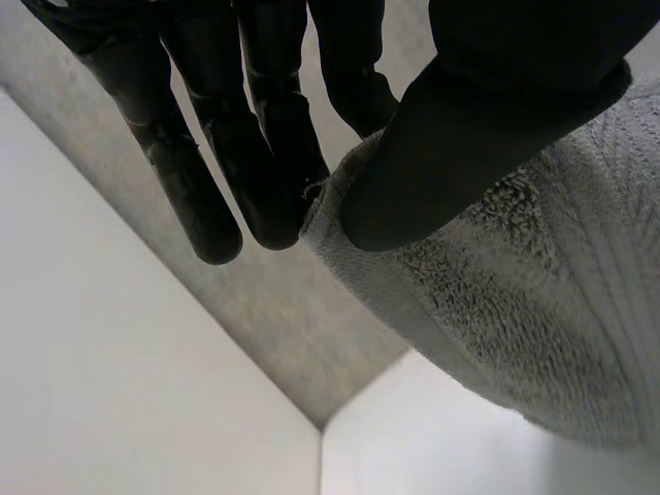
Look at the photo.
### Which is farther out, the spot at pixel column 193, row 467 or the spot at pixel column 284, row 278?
spot at pixel column 284, row 278

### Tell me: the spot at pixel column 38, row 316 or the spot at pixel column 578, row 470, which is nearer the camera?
spot at pixel column 578, row 470

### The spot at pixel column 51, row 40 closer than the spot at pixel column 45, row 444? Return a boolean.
false

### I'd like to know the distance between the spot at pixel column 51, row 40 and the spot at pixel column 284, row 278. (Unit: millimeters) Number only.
541

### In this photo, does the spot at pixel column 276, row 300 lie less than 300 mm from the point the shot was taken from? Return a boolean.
false

